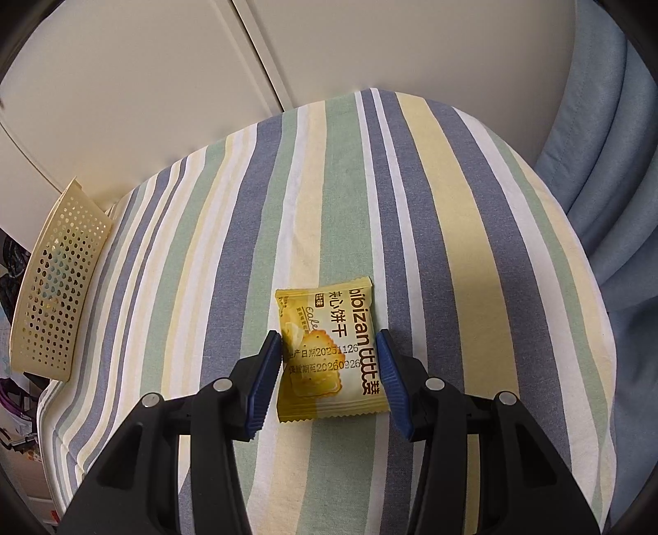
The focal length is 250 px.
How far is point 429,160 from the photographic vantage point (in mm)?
172

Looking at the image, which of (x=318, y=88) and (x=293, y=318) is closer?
(x=293, y=318)

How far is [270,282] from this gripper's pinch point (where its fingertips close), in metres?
0.057

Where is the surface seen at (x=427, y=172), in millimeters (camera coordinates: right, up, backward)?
(74, 73, -167)

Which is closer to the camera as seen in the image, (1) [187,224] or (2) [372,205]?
(2) [372,205]

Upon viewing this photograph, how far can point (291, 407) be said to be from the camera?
10.3 centimetres

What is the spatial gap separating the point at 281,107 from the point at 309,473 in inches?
13.20

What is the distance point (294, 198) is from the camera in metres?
0.188

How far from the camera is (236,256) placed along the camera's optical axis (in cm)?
17.8

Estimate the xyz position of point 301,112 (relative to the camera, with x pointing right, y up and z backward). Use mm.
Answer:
(-29, 173, -236)

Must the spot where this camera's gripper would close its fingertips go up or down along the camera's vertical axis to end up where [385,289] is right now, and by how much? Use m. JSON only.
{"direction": "up", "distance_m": 0.027}

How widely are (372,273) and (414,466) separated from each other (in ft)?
0.355

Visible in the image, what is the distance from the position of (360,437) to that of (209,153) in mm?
317

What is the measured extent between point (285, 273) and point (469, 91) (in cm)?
30.7

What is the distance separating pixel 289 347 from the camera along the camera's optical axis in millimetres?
114

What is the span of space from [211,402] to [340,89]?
0.982 ft

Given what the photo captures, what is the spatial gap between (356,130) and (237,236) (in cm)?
14.2

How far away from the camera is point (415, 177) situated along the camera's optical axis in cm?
16.7

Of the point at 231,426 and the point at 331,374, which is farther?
the point at 331,374

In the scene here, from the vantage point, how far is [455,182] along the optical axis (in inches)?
6.19

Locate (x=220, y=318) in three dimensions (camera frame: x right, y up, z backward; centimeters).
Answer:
(-7.3, -3.2, -15.8)

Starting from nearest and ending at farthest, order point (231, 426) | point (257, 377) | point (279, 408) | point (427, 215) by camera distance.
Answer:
1. point (231, 426)
2. point (257, 377)
3. point (279, 408)
4. point (427, 215)

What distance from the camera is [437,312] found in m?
0.125

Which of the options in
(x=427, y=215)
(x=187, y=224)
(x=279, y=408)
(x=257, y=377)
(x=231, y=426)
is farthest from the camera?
(x=187, y=224)

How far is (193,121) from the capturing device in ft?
0.789

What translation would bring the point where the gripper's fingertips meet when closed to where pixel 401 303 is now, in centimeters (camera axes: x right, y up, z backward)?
(3.9, 1.9, -0.3)

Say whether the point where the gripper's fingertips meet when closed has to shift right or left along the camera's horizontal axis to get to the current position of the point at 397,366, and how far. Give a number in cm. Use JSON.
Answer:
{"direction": "right", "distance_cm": 2.4}
